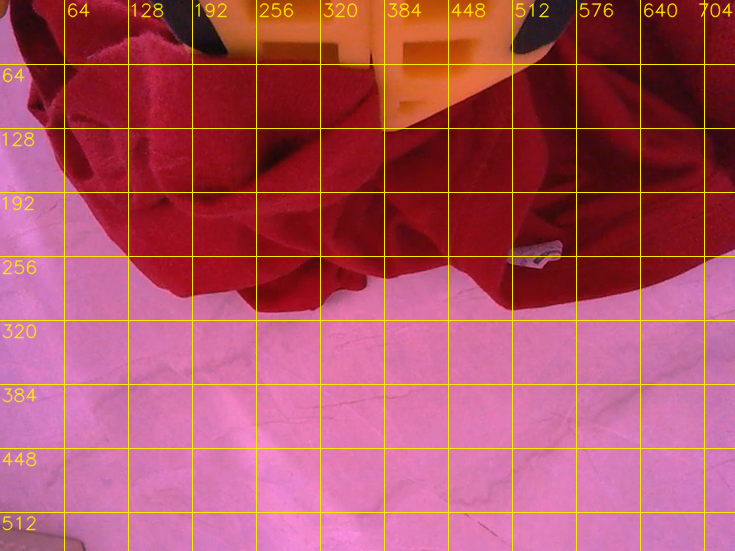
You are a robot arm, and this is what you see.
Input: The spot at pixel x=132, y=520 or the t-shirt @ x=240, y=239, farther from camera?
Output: spot at pixel x=132, y=520
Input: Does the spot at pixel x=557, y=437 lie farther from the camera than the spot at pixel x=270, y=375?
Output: no
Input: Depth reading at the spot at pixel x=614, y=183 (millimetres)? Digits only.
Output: 162
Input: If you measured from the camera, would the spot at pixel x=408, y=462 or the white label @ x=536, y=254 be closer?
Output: white label @ x=536, y=254
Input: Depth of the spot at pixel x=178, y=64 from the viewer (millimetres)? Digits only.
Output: 63
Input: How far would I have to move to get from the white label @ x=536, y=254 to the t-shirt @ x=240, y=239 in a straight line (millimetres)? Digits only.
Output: 118
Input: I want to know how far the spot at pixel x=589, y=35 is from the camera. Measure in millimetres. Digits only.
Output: 162
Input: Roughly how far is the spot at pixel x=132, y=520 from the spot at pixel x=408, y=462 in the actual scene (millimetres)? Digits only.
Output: 225
